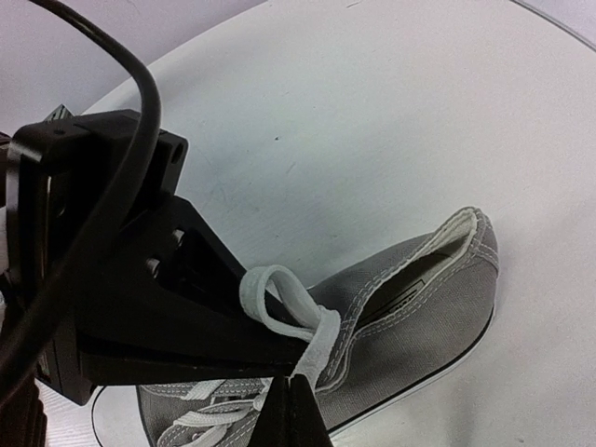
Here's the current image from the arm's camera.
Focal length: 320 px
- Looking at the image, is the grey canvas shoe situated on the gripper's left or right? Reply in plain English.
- Relative to the gripper, the grey canvas shoe is on the right.
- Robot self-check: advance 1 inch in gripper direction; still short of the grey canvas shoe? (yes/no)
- yes
